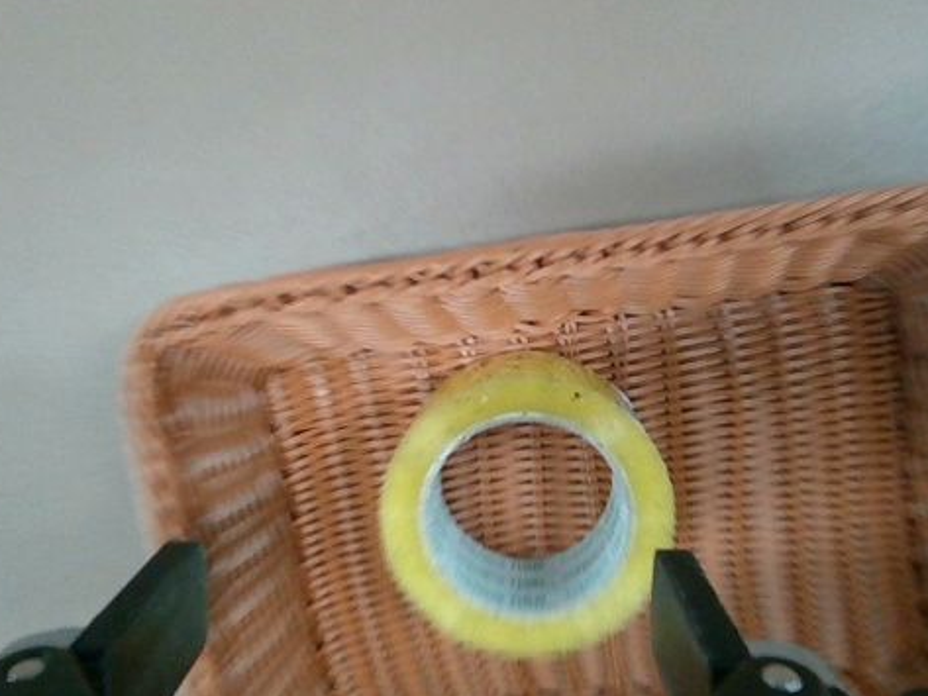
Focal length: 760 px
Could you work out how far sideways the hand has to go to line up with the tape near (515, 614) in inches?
1.0 in right to line up with the tape near (515, 614).
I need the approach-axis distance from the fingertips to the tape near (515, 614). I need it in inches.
5.0 in ahead.
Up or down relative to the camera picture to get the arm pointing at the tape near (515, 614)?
Head down to aim at the tape near (515, 614).
